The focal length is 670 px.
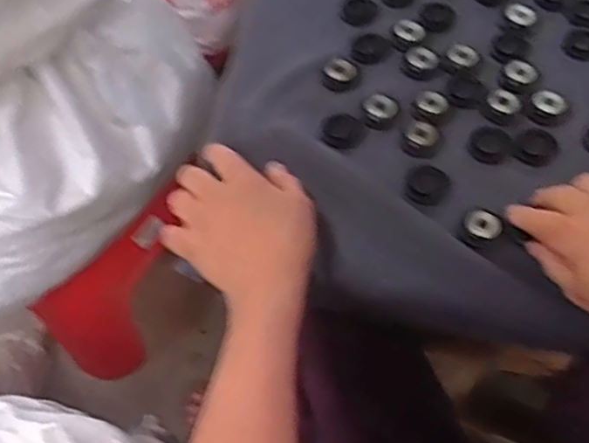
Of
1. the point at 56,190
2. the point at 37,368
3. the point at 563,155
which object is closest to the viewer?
the point at 563,155

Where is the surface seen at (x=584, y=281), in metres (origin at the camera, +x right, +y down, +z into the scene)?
(0.181, 0.038, 0.419)

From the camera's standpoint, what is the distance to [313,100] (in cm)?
57.5

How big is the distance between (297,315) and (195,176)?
0.154 metres

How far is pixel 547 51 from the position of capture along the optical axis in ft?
1.922

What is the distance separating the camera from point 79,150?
0.662 metres

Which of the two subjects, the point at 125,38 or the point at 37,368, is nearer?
the point at 125,38

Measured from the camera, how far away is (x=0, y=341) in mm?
936

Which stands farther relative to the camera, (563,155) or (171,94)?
(171,94)

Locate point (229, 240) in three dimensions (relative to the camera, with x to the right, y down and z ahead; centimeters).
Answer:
(-4.6, 1.4, 47.7)

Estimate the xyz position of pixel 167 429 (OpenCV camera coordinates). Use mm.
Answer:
(-178, 290, 923)

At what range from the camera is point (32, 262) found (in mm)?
709

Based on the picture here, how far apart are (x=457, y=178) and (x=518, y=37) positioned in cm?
16.3

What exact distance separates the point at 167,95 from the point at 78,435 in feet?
1.265

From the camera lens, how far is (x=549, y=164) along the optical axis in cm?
52.8

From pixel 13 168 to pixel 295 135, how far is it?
28.4 centimetres

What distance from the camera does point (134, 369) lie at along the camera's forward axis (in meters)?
0.958

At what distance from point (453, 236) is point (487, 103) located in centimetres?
12.6

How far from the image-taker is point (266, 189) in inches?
19.35

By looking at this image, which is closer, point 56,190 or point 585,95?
point 585,95

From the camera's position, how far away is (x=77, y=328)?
91.9 centimetres

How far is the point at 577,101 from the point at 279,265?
0.288m

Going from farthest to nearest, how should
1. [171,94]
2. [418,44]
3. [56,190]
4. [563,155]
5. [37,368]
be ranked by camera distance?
[37,368] > [171,94] > [56,190] > [418,44] > [563,155]
